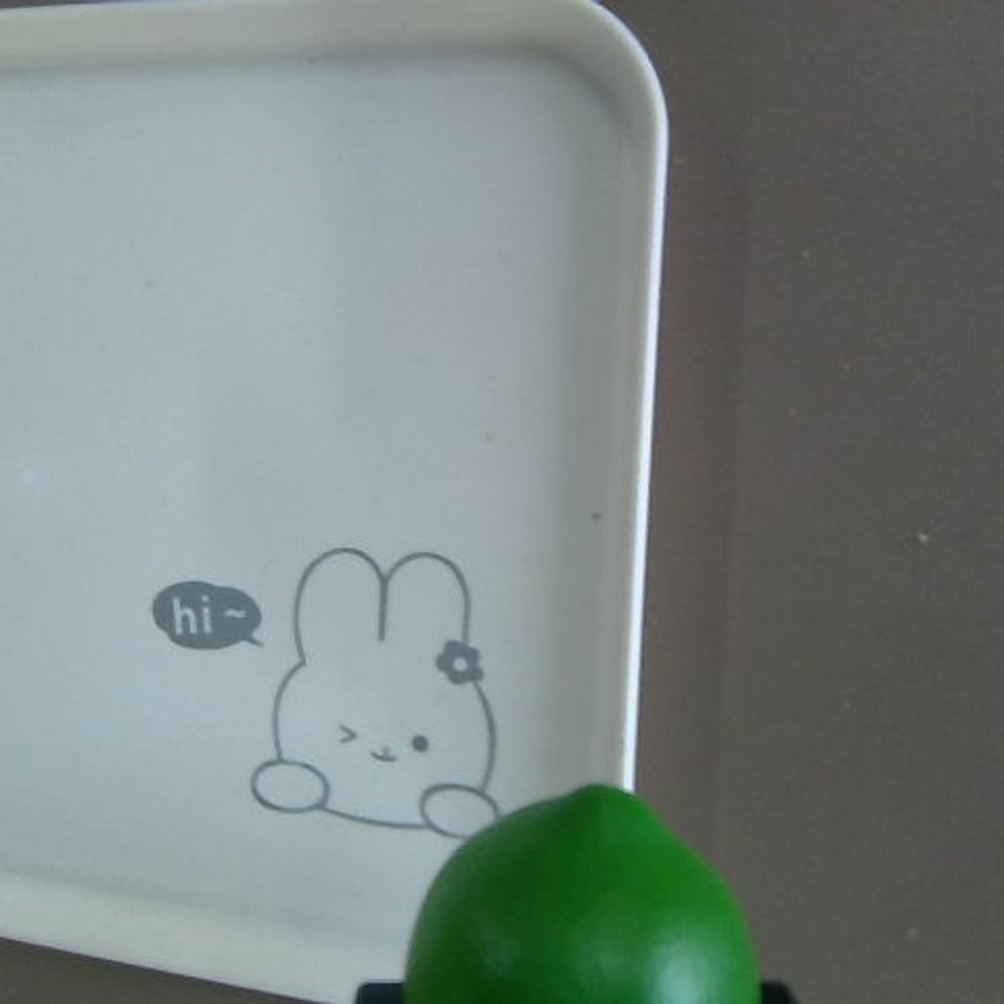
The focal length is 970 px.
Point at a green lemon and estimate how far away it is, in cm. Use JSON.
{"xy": [576, 900], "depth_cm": 11.6}
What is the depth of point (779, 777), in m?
0.203
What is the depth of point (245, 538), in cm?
23.0
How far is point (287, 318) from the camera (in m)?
0.228
